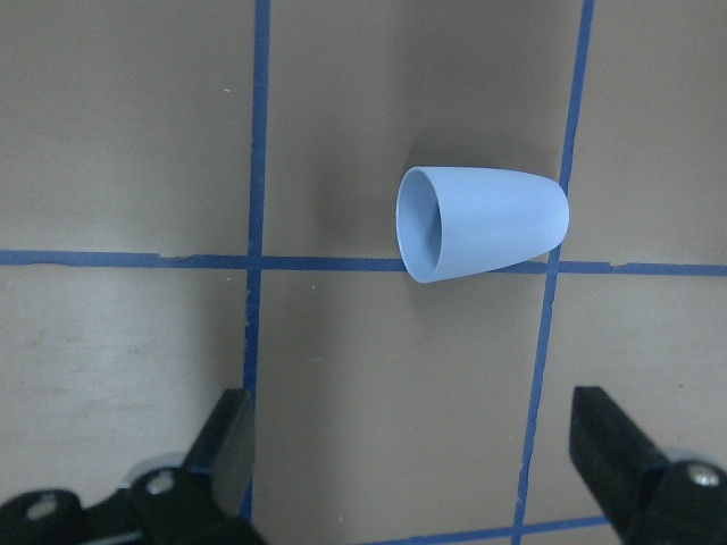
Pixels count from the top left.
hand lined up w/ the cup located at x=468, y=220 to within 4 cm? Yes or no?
no
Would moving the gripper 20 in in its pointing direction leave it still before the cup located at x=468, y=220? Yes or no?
no
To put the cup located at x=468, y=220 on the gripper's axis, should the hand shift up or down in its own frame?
up
